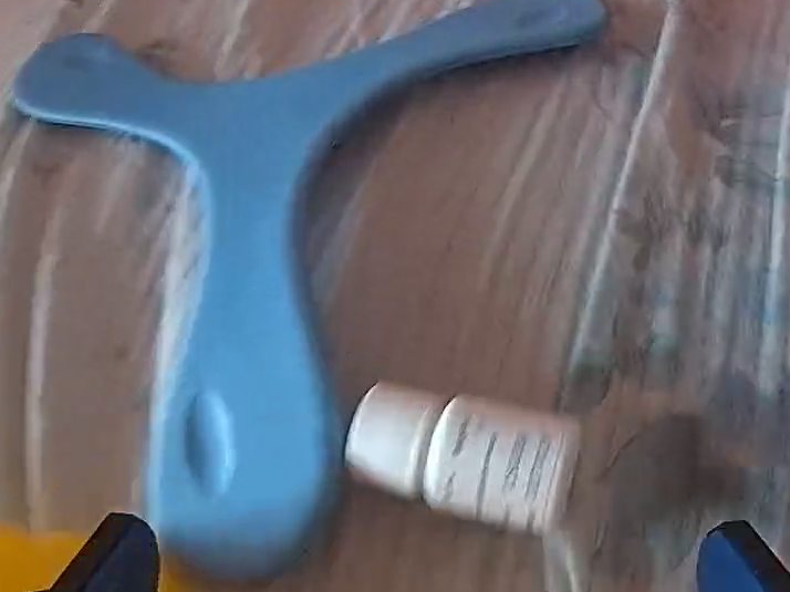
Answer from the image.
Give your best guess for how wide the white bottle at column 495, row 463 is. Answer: 2.6 cm
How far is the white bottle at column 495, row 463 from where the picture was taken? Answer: 14.0 cm
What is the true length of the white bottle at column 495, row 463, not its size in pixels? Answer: 5.0 cm
